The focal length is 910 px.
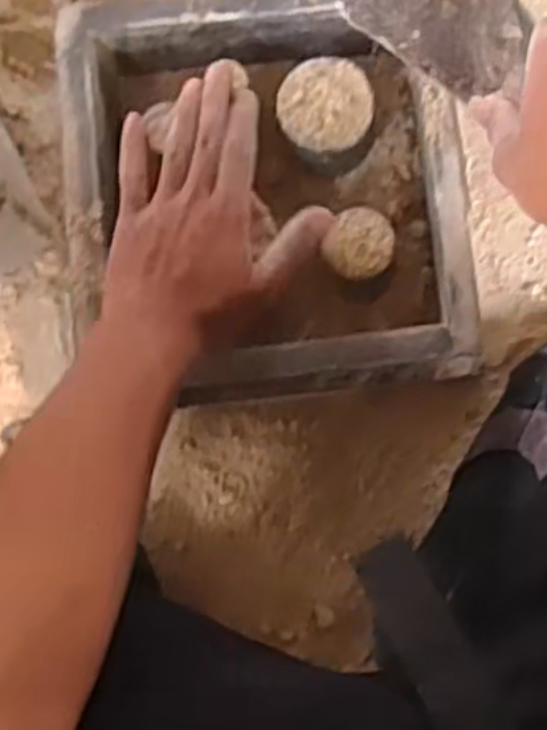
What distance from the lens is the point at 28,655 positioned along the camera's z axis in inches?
11.73

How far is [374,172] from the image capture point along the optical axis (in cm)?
59.2

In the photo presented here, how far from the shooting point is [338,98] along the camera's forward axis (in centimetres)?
54.5

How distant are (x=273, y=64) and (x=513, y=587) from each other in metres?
0.363

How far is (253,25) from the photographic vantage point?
57.0 cm

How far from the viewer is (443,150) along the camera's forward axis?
54.0cm

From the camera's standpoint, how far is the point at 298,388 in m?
0.640

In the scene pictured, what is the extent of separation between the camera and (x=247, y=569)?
2.157ft

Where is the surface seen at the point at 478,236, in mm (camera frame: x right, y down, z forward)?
(152, -95, 655)

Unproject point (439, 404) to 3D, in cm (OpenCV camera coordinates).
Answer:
(12.0, 2.8, 64.3)

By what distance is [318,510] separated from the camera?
0.653 meters

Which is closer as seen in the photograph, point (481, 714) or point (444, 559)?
point (481, 714)

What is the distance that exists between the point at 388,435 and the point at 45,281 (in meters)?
0.272

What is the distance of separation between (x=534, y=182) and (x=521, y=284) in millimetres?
318

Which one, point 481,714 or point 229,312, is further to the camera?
point 229,312

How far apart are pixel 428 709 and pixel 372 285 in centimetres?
31.5

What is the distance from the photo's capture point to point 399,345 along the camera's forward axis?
53.1cm

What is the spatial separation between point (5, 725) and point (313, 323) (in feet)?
1.177

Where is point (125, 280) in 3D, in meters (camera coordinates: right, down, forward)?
(-0.081, -0.048, 0.521)

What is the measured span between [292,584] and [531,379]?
22.3cm
